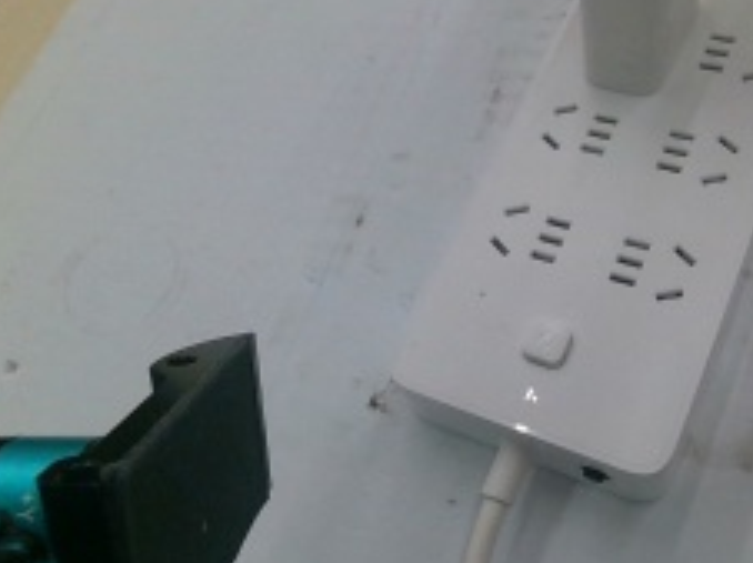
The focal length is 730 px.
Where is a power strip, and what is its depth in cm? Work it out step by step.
Position in the image: (574, 301)
Opposite edges: (503, 150), (751, 238)
Size in pixels = sqrt((751 - 503)^2 + (238 - 150)^2) = 263 px
Actual size ≈ 8.3 cm
Depth = focal length * actual size / size in pixels = 730 * 8.3 / 263 = 23.0 cm
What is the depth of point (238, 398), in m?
0.099
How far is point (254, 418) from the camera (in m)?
0.108
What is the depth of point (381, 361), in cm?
25.1
